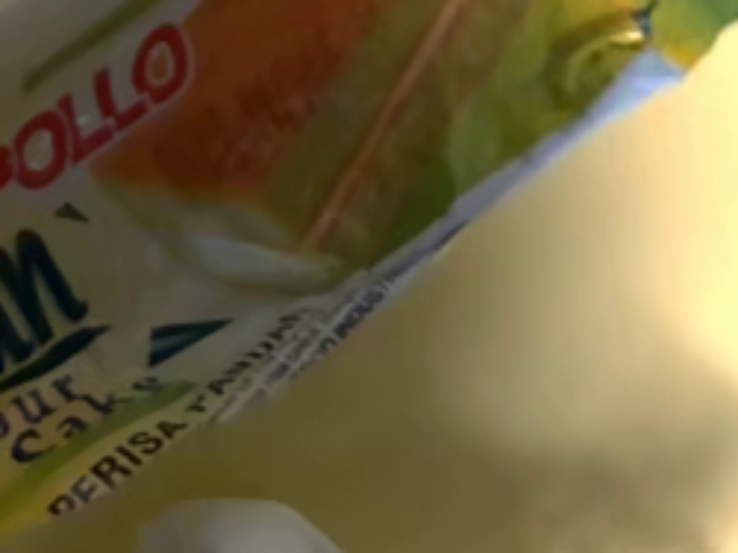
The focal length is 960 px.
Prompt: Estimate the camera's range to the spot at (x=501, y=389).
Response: Approx. 11.7 cm

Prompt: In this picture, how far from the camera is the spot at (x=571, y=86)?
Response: Approx. 10.5 cm

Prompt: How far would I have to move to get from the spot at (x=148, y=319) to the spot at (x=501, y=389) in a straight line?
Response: Approx. 4.5 cm

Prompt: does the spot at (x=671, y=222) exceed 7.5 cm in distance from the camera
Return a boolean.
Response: True

